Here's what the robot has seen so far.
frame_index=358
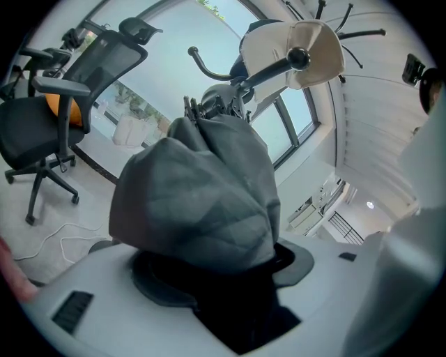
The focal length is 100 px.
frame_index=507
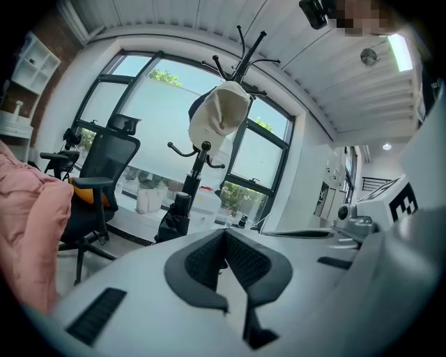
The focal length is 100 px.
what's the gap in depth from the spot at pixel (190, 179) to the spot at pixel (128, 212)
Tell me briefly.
About 0.490 meters further away.

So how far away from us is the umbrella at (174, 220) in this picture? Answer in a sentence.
Its depth is about 0.262 meters.

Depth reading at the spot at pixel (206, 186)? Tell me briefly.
Around 0.760 meters.

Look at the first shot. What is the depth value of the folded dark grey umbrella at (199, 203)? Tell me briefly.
Maybe 0.071 meters.

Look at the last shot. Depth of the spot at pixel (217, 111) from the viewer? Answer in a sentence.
The spot at pixel (217, 111) sits about 0.257 meters away.

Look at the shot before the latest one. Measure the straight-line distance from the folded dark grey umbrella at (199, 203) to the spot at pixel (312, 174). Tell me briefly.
Around 1.558 meters.

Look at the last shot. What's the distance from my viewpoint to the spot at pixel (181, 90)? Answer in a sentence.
That's 1.140 meters.

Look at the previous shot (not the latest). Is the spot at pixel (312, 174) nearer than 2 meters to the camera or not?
Yes

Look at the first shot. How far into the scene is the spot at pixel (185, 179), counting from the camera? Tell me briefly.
Roughly 0.072 meters.

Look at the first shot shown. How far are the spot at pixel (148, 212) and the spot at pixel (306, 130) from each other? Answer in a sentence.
I'd say 2.184 meters.

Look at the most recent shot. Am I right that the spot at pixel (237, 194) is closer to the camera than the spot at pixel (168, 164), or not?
No

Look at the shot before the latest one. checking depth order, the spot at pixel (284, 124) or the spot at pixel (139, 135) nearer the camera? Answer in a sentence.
It looks like the spot at pixel (139, 135) is nearer.

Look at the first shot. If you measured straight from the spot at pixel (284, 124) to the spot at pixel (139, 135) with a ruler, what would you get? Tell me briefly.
Just about 1.707 meters.

